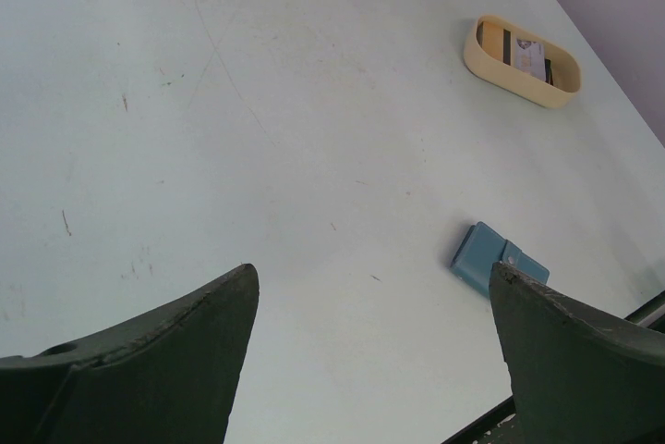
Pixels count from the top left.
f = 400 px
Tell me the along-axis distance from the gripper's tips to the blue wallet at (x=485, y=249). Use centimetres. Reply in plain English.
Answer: Only counting the approach direction, the blue wallet at (x=485, y=249) is forward of the fingertip plane by 18.1 centimetres.
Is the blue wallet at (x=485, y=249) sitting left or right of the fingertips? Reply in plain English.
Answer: Measured against the claw, the blue wallet at (x=485, y=249) lies right.
